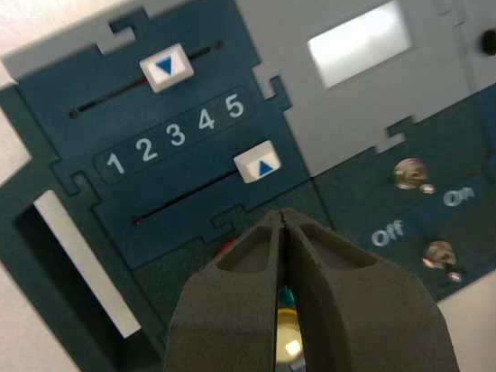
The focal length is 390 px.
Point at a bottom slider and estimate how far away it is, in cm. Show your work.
Position in the image: (257, 164)
Endpoints: (250, 148), (265, 176)
Size in pixels = sqrt((265 - 250)^2 + (176 - 148)^2) = 32 px
Physical size: about 1.5 cm
Depth = focal length * physical size / size in pixels = 390 * 1.5 / 32 = 18.3 cm
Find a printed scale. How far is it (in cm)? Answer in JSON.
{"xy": [174, 133], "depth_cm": 17.8}
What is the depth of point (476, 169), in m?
0.22
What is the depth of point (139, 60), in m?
0.17
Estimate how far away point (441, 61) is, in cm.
19.8
